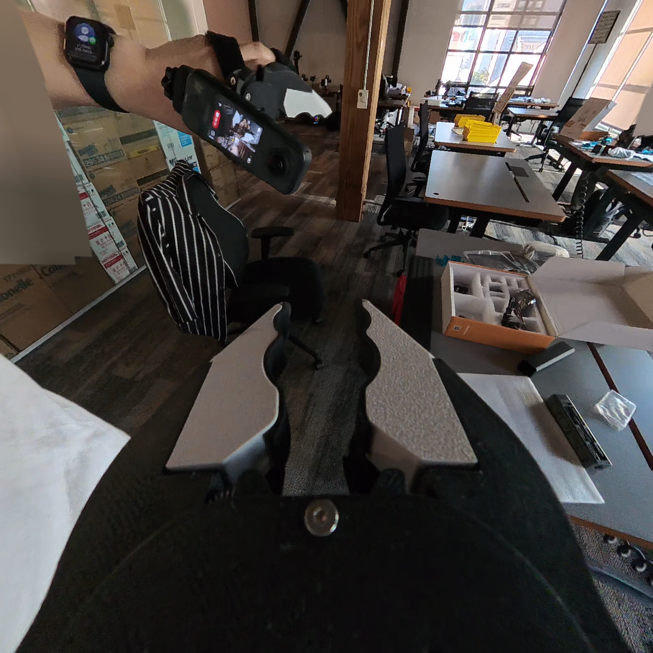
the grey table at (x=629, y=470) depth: 61.5 centimetres
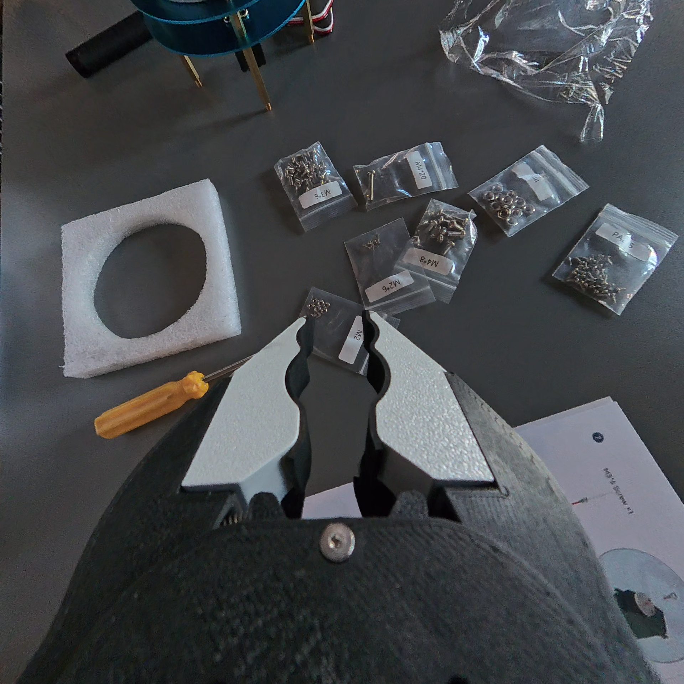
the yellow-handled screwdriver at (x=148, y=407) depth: 17.2 centimetres
